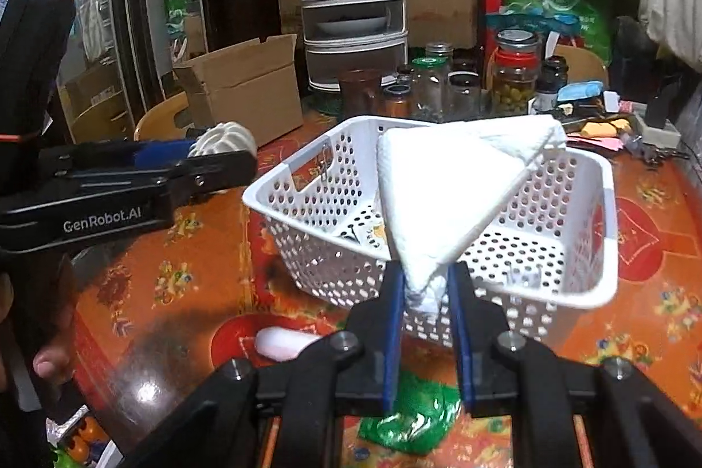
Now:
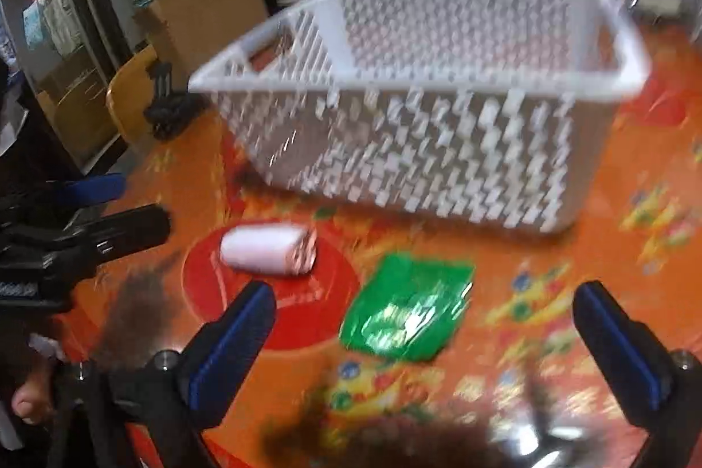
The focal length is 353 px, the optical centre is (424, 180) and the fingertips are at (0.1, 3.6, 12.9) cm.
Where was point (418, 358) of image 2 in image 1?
[415, 452]
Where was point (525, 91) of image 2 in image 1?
[523, 297]
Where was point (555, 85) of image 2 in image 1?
[545, 294]
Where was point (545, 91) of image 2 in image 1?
[537, 298]
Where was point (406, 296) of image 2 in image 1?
[411, 406]
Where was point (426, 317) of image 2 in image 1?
[425, 424]
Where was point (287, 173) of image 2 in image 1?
[315, 282]
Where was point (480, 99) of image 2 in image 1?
[490, 295]
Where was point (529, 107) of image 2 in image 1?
[524, 304]
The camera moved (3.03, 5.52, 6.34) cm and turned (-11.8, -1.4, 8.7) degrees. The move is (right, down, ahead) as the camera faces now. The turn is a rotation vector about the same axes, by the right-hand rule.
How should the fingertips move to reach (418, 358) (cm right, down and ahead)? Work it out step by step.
Match in image 1: (415, 452)
Lens distortion: too large to triangulate
Depth ≈ 18.0 cm
Right of the camera ≈ -0.3 cm
Down from the camera ≈ 10.0 cm
Offset = (right, down, depth) - fingertips = (-0.3, 10.0, 18.0) - (0.1, 3.6, 12.9) = (-0.4, 6.4, 5.1) cm
Between the fingers? no
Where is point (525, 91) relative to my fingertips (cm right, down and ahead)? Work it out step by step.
Match in image 1: (523, 297)
Lens distortion: too large to triangulate
Depth ≈ 13.8 cm
Right of the camera ≈ 4.2 cm
Down from the camera ≈ -3.6 cm
Offset = (right, down, depth) - fingertips = (4.2, -3.6, 13.8) - (0.1, 3.6, 12.9) = (4.1, -7.2, 0.9) cm
Between the fingers? no
